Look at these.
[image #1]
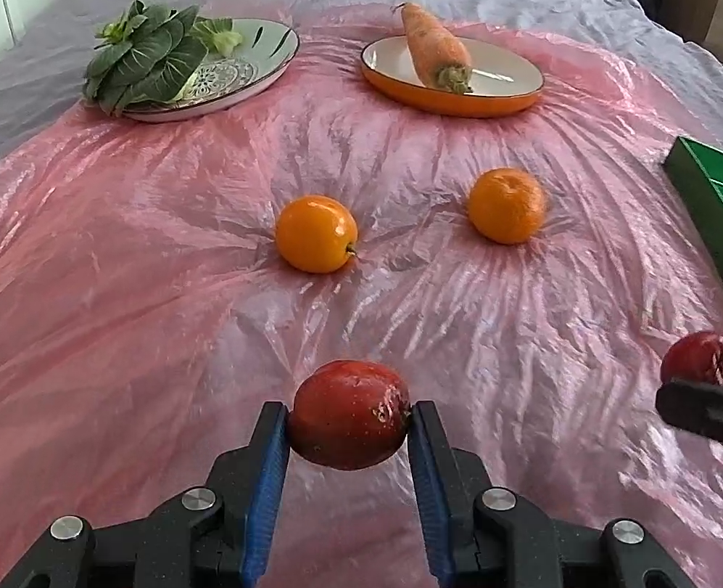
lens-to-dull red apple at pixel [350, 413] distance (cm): 10.6
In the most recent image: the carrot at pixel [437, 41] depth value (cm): 32.7
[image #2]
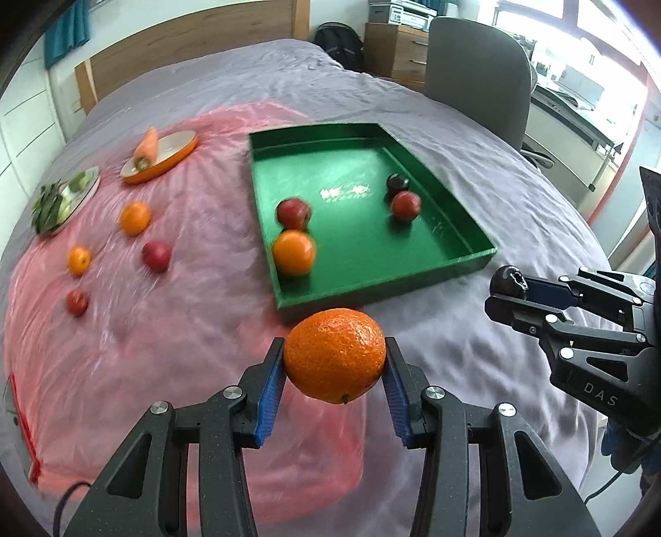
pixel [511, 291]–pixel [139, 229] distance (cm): 38.3
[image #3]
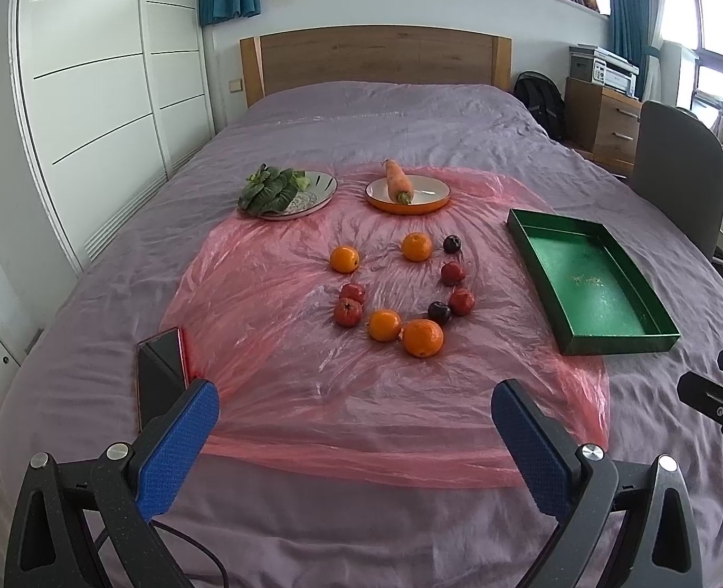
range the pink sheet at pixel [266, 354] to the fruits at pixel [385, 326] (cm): 13.6
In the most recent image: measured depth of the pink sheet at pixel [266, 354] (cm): 34.4
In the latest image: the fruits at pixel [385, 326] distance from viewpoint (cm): 36.1
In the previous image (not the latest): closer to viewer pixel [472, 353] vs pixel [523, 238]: pixel [472, 353]
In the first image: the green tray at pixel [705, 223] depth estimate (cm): 25.4
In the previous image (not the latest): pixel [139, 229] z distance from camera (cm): 24.9
